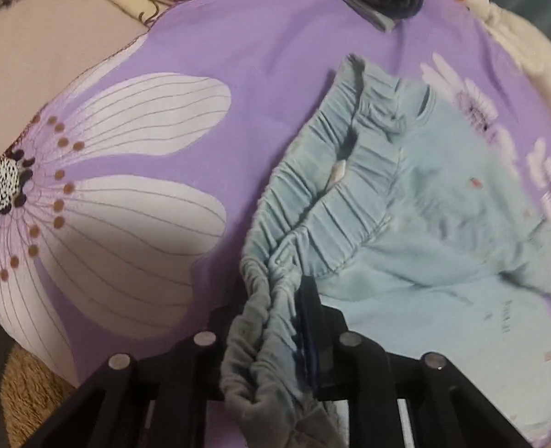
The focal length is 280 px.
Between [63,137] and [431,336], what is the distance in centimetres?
23.4

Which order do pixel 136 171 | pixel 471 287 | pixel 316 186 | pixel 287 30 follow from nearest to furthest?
pixel 136 171 → pixel 316 186 → pixel 471 287 → pixel 287 30

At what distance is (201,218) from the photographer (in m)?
0.124

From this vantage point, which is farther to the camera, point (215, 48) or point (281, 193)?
point (215, 48)

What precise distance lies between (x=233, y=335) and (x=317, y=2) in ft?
1.001

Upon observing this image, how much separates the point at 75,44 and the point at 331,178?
7.84 inches

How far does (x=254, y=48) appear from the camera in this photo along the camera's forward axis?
0.171 metres

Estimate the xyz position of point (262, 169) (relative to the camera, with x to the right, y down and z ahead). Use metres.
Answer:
(-0.007, -0.028, 0.144)

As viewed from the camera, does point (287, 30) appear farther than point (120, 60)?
Yes

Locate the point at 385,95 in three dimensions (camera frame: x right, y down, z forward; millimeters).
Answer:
(75, -88, 168)

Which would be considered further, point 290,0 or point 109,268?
point 290,0

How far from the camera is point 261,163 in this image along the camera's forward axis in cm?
14.6

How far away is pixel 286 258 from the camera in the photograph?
0.381 ft

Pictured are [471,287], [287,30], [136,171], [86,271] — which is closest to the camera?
[86,271]

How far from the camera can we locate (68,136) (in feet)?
0.364

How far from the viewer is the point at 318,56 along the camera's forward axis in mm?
202

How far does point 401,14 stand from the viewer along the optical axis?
0.280 meters

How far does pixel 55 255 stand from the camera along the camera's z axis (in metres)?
0.095

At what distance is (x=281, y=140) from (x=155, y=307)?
0.110m

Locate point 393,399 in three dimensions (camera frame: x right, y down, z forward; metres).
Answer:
(0.028, 0.042, 0.053)

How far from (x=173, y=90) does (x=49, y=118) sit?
0.075 meters

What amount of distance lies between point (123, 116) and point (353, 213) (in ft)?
0.420

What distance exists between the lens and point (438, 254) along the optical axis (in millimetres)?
145
